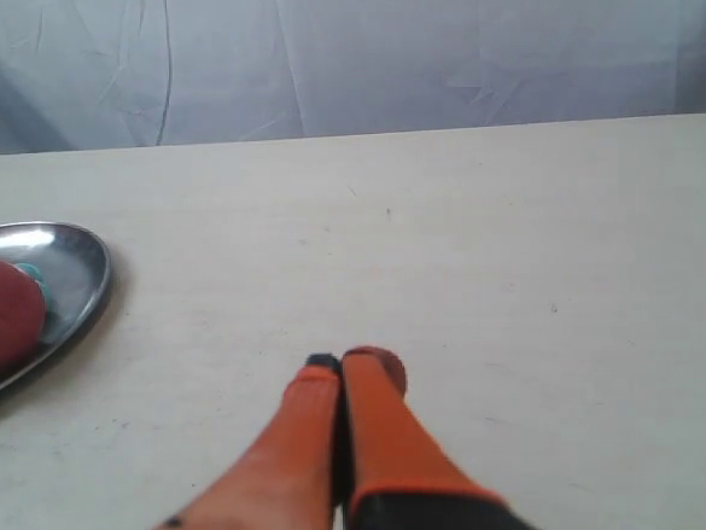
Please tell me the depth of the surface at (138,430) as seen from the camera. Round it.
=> around 0.37 m
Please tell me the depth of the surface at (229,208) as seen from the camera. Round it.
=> around 0.59 m
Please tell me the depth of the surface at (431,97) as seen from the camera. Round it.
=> around 0.76 m
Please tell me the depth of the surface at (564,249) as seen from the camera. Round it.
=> around 0.46 m
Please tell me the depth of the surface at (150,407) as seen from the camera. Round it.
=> around 0.39 m
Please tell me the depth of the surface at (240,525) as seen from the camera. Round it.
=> around 0.06 m
